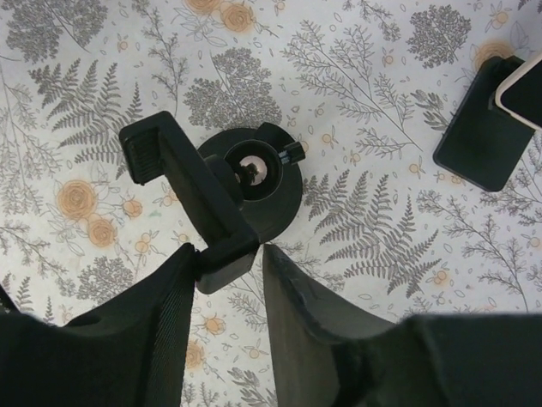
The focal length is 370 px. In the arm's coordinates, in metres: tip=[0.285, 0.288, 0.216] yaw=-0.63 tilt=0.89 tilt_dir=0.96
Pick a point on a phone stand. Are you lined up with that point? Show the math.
Phone stand: pixel (478, 151)
Going straight down, the gripper lands at: (229, 250)
Error right in the image ~ 0.226 m
Error up in the image ~ 0.071 m
Image right, in the arm's axes = (cos(yaw), sin(yaw)) = (cos(-0.63), sin(-0.63)) = (0.808, -0.589)
Image up, in the arm's axes = (-sin(yaw), cos(yaw)) = (0.589, 0.808)
Move = error right * image right + error up * image up = 0.226 * (0.808, -0.589) + 0.071 * (0.589, 0.808) = (0.224, -0.076) m
Target = tip + move = (0.285, 0.288) + (0.224, -0.076) = (0.509, 0.212) m
Length of the move = sqrt(0.224**2 + (-0.076)**2) = 0.237 m
Lined up (within 0.02 m)? 0.237 >= 0.02, so no
